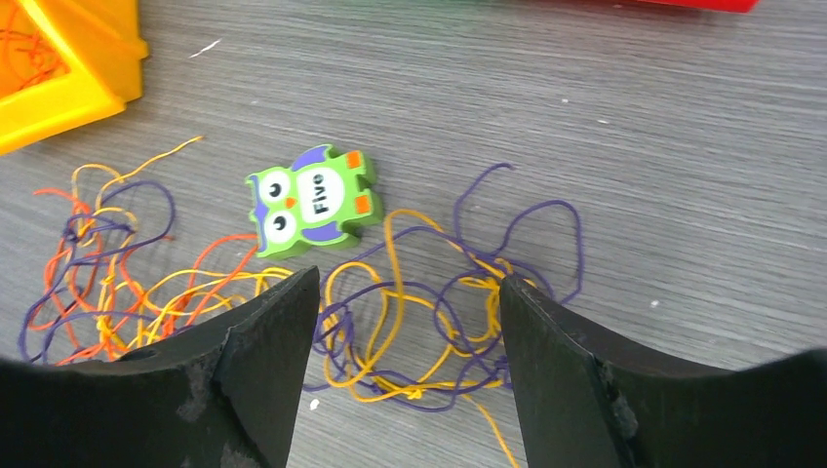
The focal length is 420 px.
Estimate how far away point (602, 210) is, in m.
0.202
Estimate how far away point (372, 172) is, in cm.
22.8
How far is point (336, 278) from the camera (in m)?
0.229
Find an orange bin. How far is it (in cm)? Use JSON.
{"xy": [73, 46], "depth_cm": 23.7}
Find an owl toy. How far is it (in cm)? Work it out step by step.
Position in the image: (317, 200)
Edge pixels: (305, 152), (322, 246)
Size in the image = √((322 - 305)² + (246 - 152)²) = 96 px
Real size ≈ 5.3 cm
Distance from the camera = focal length × real size / size in the image = 420 × 5.3 / 96 = 23.2 cm
